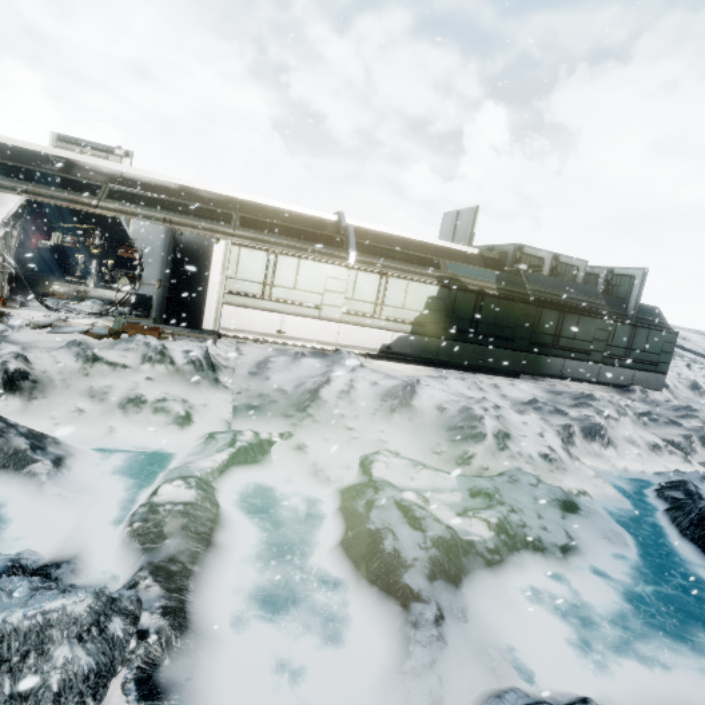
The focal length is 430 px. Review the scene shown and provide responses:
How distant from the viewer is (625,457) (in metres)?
11.2

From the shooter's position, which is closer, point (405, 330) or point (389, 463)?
point (389, 463)

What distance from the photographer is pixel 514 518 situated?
6.64 metres

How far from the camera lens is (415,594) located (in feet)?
15.7

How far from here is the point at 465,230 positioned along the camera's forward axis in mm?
21021

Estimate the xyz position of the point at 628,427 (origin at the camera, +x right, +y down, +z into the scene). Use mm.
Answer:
(8102, 2199, 12510)

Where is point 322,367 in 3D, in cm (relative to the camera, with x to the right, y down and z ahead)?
(-77, 38, 1105)

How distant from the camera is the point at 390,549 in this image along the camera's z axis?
17.1 ft

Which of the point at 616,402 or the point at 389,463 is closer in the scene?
the point at 389,463

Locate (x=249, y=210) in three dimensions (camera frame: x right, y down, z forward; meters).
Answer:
(-3.51, -4.86, 14.44)

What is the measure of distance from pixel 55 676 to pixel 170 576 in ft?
4.24

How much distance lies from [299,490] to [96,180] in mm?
10863

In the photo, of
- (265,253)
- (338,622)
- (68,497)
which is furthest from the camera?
(265,253)

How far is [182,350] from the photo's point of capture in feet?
31.9

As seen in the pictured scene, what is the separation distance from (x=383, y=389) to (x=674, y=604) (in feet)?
21.0

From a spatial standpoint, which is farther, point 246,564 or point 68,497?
point 68,497

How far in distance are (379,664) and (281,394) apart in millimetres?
6161

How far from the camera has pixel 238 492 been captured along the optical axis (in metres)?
6.78

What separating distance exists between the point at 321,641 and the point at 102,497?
3489 mm

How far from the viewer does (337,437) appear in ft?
28.5

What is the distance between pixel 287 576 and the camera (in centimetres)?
529

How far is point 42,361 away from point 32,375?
518mm

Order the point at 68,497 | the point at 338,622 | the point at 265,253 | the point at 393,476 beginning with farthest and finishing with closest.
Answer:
the point at 265,253, the point at 393,476, the point at 68,497, the point at 338,622
